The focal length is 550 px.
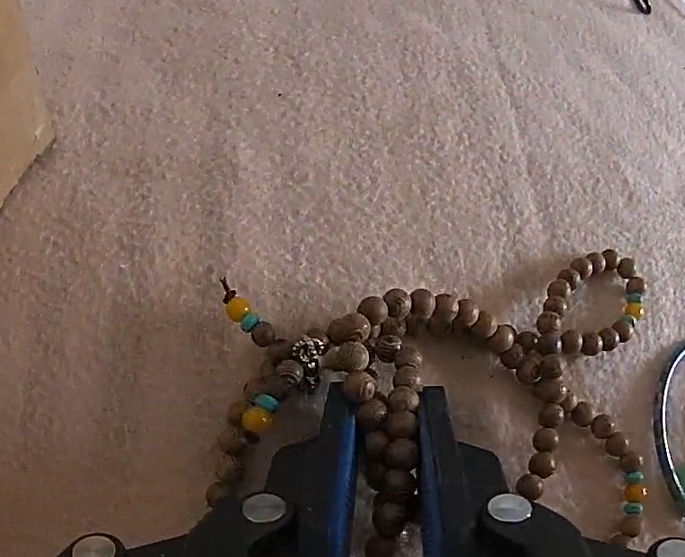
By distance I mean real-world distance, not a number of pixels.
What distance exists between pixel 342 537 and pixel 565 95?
0.190m

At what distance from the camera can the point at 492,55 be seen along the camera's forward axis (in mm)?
204

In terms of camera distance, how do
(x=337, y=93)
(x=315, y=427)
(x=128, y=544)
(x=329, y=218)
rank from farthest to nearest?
(x=337, y=93)
(x=329, y=218)
(x=315, y=427)
(x=128, y=544)

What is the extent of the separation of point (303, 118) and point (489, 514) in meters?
0.132

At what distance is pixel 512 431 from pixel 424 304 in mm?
40

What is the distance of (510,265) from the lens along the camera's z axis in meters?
0.155

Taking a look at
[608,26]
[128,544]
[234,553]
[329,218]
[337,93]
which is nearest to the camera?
[234,553]

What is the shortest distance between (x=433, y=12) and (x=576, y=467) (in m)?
0.183

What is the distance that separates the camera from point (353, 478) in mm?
99

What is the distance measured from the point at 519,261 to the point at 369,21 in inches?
4.46

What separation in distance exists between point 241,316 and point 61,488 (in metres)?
0.060

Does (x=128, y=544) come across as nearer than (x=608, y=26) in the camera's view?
Yes

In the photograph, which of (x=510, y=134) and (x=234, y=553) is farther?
(x=510, y=134)

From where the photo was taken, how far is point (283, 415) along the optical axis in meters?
0.125

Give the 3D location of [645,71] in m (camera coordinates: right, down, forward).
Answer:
(0.144, -0.100, 0.223)

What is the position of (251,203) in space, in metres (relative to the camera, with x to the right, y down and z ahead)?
(-0.025, -0.021, 0.150)

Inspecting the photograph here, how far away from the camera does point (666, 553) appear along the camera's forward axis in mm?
62

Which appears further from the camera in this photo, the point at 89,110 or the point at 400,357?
the point at 89,110

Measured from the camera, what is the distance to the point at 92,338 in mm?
125

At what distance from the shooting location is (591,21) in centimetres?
23.6

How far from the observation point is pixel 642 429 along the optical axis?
135 mm

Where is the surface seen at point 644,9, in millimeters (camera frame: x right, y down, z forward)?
(173, -156, 258)

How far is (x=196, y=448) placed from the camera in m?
0.118
